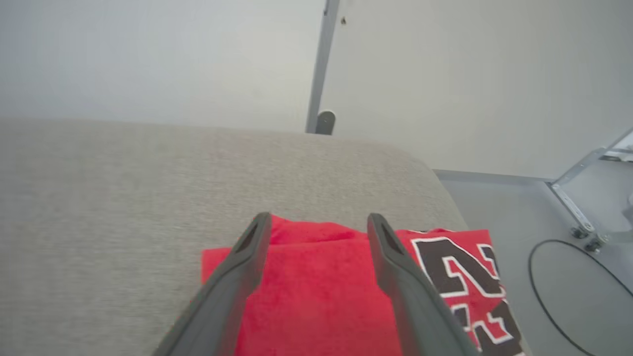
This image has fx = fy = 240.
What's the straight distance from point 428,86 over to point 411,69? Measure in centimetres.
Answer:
5.4 cm
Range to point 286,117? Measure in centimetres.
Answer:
47.7 cm
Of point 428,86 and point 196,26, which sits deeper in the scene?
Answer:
point 428,86
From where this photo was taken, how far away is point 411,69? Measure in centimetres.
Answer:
43.6 cm
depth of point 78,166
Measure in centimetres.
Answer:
23.7 cm
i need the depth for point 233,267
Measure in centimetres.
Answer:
7.8 cm
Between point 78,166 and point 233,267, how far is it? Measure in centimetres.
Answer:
27.1 cm
